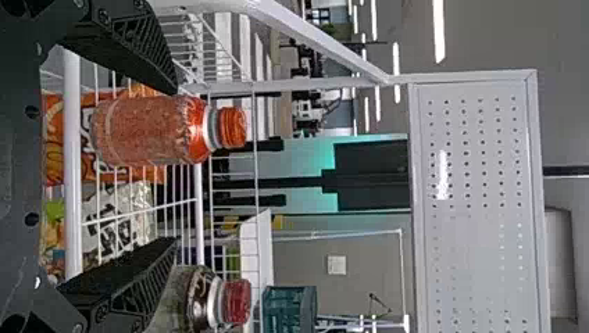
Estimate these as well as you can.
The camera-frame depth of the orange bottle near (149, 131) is 255 mm.
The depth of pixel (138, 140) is 257 mm.
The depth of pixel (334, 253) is 2059 mm.
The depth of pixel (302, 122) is 7936 mm.
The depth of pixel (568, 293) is 1892 mm.
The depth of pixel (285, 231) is 2111 mm.
